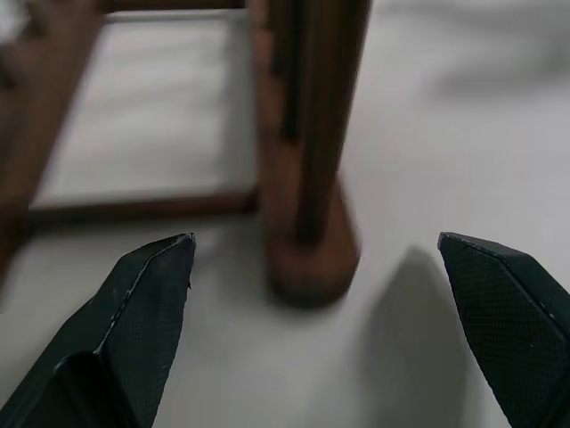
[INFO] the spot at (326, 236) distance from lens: 92 millimetres.
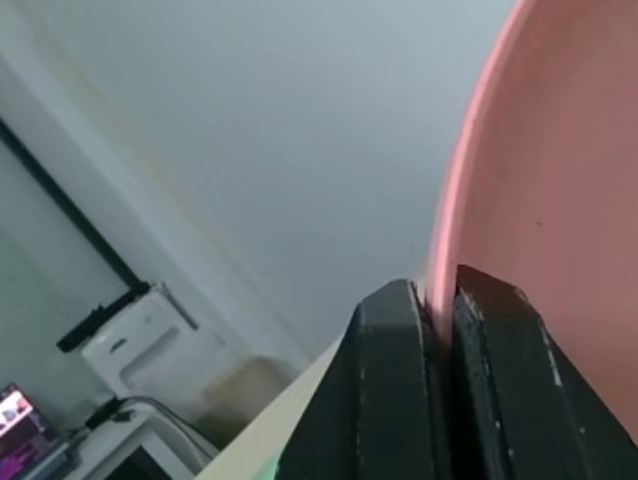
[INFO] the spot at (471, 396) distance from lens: 72 millimetres.
